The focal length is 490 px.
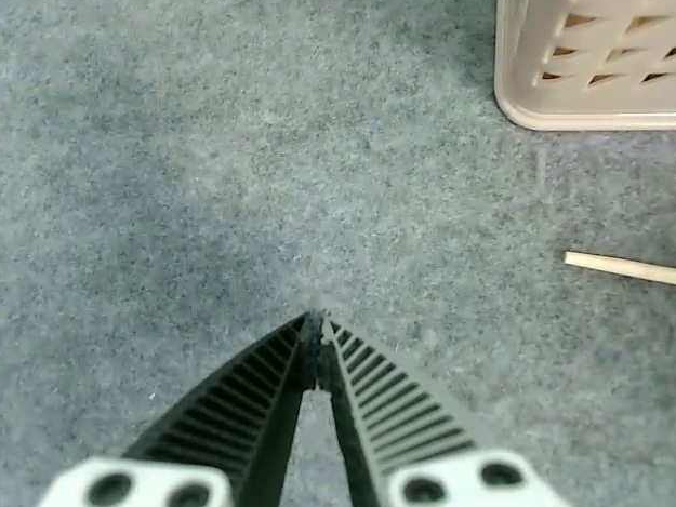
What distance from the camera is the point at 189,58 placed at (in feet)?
0.72

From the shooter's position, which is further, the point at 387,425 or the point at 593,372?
the point at 593,372

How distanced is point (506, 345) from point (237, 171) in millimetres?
126

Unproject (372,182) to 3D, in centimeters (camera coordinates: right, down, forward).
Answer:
(1.4, -2.8, 19.4)

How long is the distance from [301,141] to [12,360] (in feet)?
0.52

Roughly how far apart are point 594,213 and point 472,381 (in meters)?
0.07

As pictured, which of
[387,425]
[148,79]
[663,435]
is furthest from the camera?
[148,79]

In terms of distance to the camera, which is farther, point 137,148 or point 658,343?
point 137,148

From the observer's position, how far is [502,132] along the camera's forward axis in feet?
0.62

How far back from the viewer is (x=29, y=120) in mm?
229

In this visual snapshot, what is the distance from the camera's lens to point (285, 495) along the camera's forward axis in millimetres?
178

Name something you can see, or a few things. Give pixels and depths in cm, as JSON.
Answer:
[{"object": "basket", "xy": [585, 70], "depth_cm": 15.4}]

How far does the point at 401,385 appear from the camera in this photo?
0.10 meters

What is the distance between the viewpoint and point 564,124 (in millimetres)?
181

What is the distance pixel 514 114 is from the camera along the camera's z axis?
0.611ft

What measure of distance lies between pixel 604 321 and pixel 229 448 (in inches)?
5.48

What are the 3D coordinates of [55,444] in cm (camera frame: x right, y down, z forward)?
(-11.7, 7.9, 20.2)

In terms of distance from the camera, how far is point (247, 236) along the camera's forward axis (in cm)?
19.9
